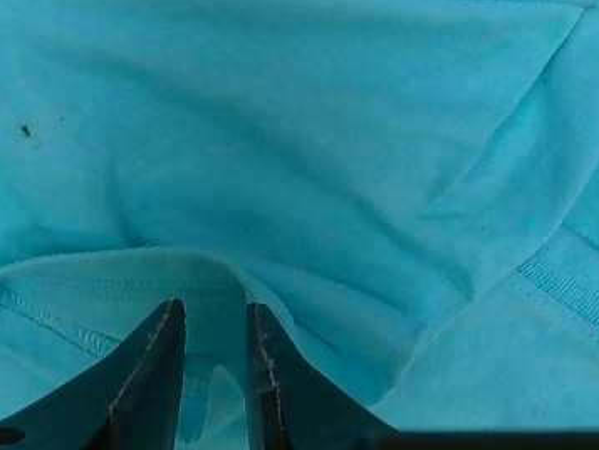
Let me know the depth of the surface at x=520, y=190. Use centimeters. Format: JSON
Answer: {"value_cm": 16.1}
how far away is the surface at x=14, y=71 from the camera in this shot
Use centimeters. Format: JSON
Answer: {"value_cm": 15.5}
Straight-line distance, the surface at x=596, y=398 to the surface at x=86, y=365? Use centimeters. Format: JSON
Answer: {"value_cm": 13.4}
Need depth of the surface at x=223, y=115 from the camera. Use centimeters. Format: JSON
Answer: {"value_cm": 15.9}
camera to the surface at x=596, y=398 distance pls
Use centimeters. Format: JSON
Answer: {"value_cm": 17.6}
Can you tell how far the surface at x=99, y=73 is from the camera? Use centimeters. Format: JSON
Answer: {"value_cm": 15.6}
